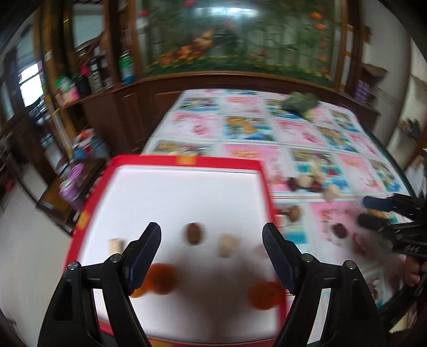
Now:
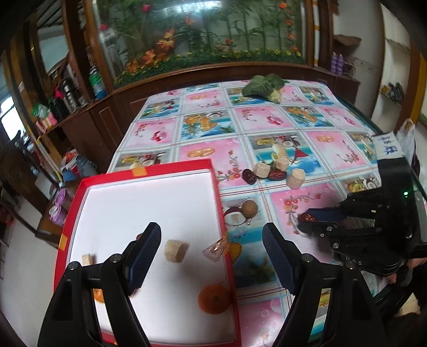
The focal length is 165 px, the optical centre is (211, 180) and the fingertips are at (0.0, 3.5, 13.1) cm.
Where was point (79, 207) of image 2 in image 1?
[106, 185]
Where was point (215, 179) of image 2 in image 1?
[265, 182]
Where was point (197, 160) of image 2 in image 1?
[248, 160]
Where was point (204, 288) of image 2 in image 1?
[257, 284]
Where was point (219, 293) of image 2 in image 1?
[275, 289]
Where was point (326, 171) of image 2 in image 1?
[352, 191]
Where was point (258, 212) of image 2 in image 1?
[300, 218]
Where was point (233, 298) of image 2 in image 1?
[284, 294]
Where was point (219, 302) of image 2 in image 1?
[273, 297]
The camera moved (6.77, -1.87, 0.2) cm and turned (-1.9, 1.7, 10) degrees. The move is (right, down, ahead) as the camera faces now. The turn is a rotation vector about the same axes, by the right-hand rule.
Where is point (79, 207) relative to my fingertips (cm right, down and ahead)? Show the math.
In image 1: (106, 185)
Lens distortion: too large to triangulate
Depth ≈ 23.3 cm
Right of the camera ≈ -24.8 cm
Down from the camera ≈ 5.0 cm
Offset = (right, down, depth) - fingertips = (-24.8, 5.0, 23.3) - (0.0, 3.5, 13.1) = (-24.8, 1.5, 10.2) cm
Is that point where the fingertips would close? no
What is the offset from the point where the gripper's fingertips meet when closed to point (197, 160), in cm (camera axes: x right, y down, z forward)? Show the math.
In image 1: (248, 160)
Lens distortion: small
Without the rotation = (248, 160) rotated by (1.9, -1.7, -10) degrees = (239, 149)
Parallax in x = 239 - 197 = 42 px
Pixels from centre = 239 - 211 = 28 px
Depth = (focal length · move right - pixels from centre · move ahead) / parallax = (165 · 6.77 - 28 · 0.2) / 42 = (1117.05 - 5.6) / 42 = 1111.45 / 42 = 26.5 cm
Right of the camera = (x - centre x) · depth / focal length = (197 - 211) · 26.5 / 165 = -2.2 cm
Down from the camera = (y - centre y) · depth / focal length = (160 - 180) · 26.5 / 165 = -3.2 cm
Offset = (right, down, depth) - fingertips = (-2.2, -3.2, 26.5) - (0.0, 3.5, 13.1) = (-2.2, -6.7, 13.4) cm
Is that point where the fingertips would close? no
